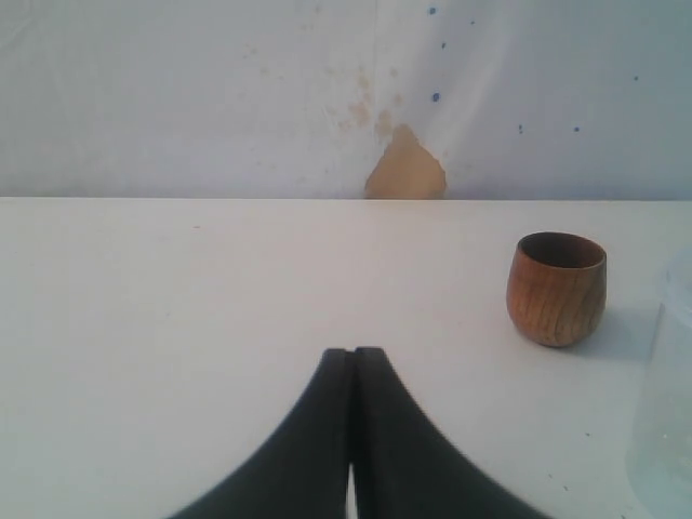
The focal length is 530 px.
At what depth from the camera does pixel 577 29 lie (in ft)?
1.859

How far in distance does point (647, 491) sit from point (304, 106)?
19.64 inches

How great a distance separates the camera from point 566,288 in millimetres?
346

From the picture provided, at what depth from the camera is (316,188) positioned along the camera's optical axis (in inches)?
26.82

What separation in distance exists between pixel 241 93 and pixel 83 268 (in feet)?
0.865

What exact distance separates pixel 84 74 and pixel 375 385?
65.4cm

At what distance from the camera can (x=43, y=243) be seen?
0.561 meters

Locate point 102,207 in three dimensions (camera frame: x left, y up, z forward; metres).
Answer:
(0.293, 0.035, 0.650)

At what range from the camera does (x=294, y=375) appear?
0.361 m

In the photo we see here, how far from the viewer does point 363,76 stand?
0.607 m

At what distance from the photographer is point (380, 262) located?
0.506 meters

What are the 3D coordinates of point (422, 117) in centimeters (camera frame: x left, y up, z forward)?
(-9.2, 13.9, 62.5)

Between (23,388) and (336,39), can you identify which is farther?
(336,39)

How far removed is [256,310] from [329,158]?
0.280m

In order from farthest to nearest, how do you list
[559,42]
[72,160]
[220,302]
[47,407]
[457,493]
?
1. [72,160]
2. [559,42]
3. [220,302]
4. [47,407]
5. [457,493]

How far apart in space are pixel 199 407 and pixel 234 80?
40.6cm

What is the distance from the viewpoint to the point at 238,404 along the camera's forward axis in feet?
1.109

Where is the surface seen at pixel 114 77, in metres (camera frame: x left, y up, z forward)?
(0.270, 0.186, 0.631)

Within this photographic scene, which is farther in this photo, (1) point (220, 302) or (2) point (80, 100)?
(2) point (80, 100)

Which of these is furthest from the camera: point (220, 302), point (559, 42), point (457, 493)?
point (559, 42)

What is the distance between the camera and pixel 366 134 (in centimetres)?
64.1

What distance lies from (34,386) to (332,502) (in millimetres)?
368
